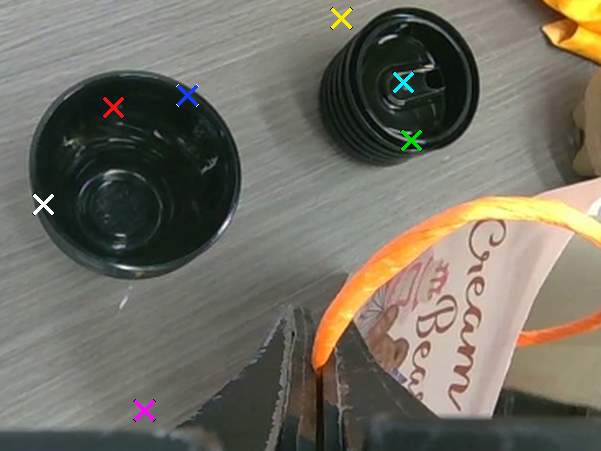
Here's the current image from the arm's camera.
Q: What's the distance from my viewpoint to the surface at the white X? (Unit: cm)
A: 26.6
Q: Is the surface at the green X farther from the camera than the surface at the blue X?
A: yes
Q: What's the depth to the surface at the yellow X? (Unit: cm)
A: 47.5
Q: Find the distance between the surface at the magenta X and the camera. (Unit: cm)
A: 38.1
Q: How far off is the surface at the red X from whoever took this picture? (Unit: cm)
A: 30.4
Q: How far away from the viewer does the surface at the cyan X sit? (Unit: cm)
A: 41.0
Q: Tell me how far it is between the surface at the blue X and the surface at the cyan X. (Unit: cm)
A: 16.8
